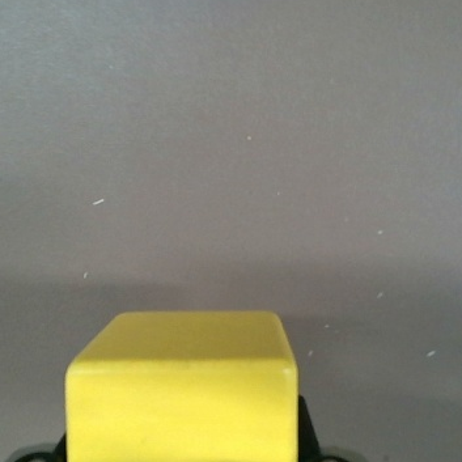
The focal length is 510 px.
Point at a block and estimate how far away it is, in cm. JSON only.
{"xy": [182, 406], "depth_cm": 11.0}
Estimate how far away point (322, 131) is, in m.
0.205
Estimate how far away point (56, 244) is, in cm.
21.3
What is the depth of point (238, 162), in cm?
20.7
